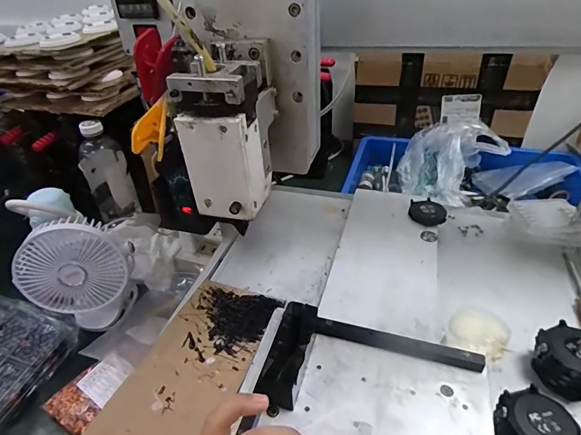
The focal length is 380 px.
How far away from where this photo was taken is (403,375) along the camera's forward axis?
0.341 m

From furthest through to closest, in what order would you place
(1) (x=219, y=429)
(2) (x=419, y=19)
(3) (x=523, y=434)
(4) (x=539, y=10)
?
(2) (x=419, y=19)
(4) (x=539, y=10)
(3) (x=523, y=434)
(1) (x=219, y=429)

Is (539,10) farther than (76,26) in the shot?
No

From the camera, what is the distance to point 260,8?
1.030ft

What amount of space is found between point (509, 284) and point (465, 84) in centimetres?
49.9

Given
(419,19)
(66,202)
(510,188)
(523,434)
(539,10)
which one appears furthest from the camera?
(510,188)

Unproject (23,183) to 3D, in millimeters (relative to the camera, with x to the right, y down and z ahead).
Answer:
(-591, -74, 818)

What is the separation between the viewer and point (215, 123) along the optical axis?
0.286 meters

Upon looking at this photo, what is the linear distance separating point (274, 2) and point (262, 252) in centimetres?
31.7

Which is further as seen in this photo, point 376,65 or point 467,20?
point 376,65

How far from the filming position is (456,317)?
16.99 inches

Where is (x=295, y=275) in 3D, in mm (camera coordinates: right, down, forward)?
(6, 75, 499)

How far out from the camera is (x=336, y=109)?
1.046m

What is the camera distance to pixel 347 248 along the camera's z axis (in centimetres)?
50.2

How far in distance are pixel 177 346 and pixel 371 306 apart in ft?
0.711

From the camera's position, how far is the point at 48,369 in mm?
547

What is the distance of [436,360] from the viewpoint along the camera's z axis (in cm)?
34.9

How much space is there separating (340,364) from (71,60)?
28.48 inches

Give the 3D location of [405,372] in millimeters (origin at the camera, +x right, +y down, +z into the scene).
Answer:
(100, 135, 343)

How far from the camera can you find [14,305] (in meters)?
0.611

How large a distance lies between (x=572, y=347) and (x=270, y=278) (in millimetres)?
311
